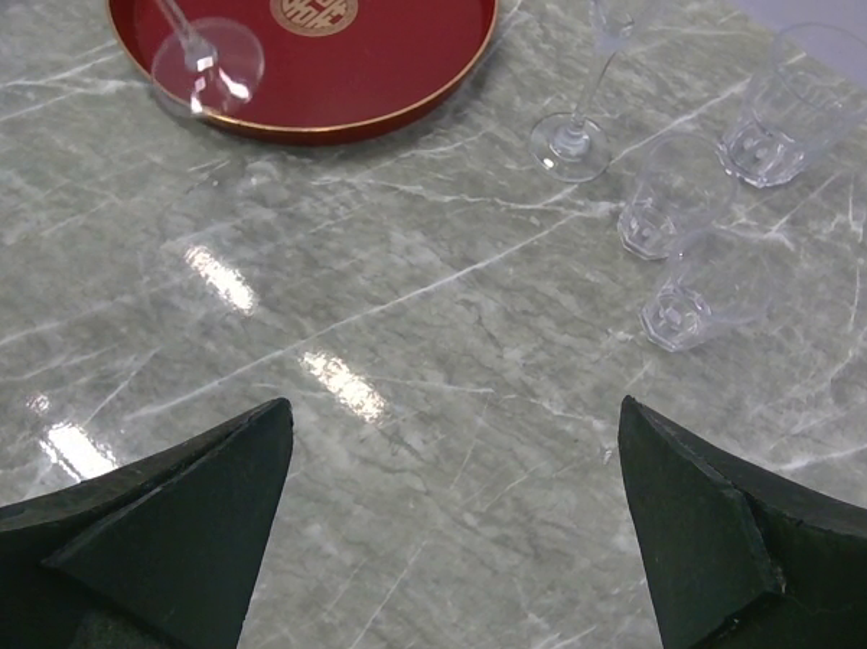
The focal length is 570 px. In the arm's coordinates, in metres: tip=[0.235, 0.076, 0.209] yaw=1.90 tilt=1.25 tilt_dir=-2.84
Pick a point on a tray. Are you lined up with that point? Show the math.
Tray: pixel (357, 68)
Going straight down, the gripper lands at: (438, 497)
Offset right in the picture ≈ -0.073 m
Offset up in the picture ≈ 0.327 m
Picture right, in the arm's axes = (cos(yaw), sin(yaw)) = (cos(1.90), sin(1.90)) = (-0.323, 0.946)
Picture up, in the arm's axes = (-sin(yaw), cos(yaw)) = (-0.946, -0.323)
Move = offset right * picture right + offset up * picture up = -0.073 * (-0.323, 0.946) + 0.327 * (-0.946, -0.323) = (-0.286, -0.175) m
Goal = tip + move = (0.235, 0.076) + (-0.286, -0.175) = (-0.051, -0.099) m
Distance to move = sqrt((-0.286)^2 + (-0.175)^2) = 0.335 m
Lined up (within 0.02 m)? 0.335 >= 0.02, so no
